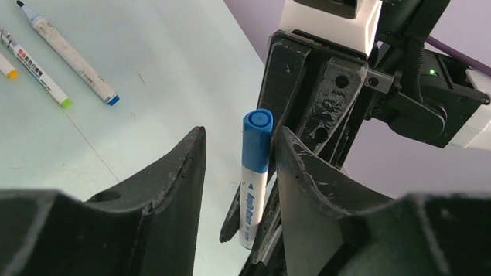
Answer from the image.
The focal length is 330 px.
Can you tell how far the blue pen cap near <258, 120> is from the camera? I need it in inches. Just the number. 5.2
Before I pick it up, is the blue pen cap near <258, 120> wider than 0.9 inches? no
